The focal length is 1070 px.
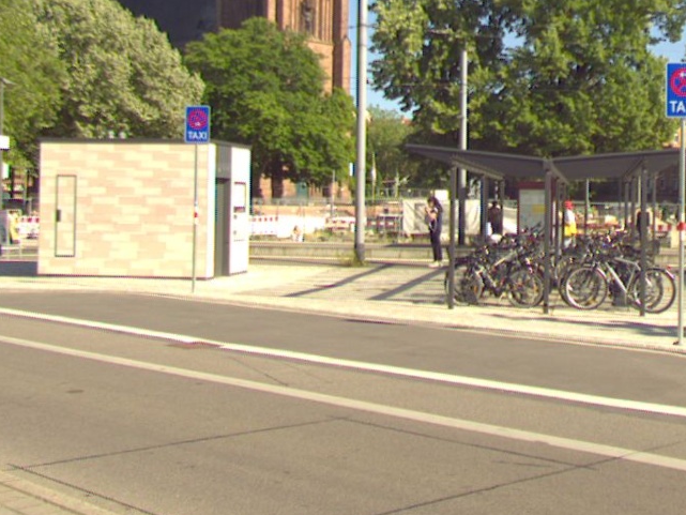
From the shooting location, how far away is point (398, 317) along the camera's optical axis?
15.6 metres

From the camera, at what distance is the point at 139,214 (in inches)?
902

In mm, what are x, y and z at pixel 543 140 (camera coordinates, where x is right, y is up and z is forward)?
(11279, 6301, 58736)

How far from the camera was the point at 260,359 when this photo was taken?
11557 millimetres

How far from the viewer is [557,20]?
6204 centimetres

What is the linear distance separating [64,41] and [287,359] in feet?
234

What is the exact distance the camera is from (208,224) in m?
22.7

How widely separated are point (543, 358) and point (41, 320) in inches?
302

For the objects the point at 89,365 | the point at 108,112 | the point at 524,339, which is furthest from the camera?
the point at 108,112

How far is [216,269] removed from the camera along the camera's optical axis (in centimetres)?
2396

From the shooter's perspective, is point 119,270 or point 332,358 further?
point 119,270

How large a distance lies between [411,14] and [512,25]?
685cm

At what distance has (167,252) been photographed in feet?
74.8

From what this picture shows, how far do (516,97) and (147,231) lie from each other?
37871mm

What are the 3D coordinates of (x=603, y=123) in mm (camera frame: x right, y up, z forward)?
(15161, 7504, 60588)

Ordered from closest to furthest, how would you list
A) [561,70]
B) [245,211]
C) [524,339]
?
[524,339]
[245,211]
[561,70]

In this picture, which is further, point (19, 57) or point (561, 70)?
point (19, 57)

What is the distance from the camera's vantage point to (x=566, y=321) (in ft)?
50.8

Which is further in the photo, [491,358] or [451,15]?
[451,15]

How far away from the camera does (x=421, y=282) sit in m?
23.2

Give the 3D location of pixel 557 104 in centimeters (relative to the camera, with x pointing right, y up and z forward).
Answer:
(1288, 886, 6253)

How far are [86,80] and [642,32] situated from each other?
38164mm

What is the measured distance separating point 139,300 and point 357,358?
791cm
